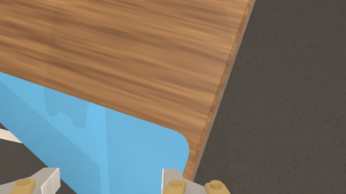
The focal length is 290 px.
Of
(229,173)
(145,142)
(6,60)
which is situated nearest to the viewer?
(145,142)

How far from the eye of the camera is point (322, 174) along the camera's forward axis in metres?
0.917

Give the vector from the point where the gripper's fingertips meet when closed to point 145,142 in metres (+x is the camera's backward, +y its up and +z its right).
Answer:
(-0.030, 0.011, 0.013)

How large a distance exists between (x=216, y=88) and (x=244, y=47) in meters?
0.965

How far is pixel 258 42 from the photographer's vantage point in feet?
3.544

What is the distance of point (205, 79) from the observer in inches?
6.61

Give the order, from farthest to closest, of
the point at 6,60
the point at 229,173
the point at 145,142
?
the point at 229,173
the point at 6,60
the point at 145,142

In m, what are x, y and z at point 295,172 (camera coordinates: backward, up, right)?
(-0.931, -0.240, 0.390)

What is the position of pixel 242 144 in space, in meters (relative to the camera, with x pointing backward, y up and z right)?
(-0.980, -0.160, 0.233)

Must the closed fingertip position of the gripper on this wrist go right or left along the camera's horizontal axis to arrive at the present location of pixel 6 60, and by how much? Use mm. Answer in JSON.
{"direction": "left", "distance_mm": 81}

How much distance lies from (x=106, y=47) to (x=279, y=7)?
1.074 m

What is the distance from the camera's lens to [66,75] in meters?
0.182

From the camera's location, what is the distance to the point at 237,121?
1.005m

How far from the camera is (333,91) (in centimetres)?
98.9

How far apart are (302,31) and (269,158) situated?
0.483 metres

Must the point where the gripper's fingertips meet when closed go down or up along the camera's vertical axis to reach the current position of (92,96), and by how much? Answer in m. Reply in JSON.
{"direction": "up", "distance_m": 0.037}

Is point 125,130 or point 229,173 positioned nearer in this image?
point 125,130

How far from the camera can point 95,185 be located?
15.8 cm

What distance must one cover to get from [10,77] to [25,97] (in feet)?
0.061

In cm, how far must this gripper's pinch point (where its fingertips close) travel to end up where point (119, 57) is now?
7.8

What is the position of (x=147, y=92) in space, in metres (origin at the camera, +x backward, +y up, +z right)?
(-0.171, 0.002, -0.015)

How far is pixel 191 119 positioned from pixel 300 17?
3.533ft

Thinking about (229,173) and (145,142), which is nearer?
(145,142)

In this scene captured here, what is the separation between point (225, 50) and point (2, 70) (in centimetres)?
14.3

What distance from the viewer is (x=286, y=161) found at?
945 mm

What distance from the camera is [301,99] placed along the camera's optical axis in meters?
0.995
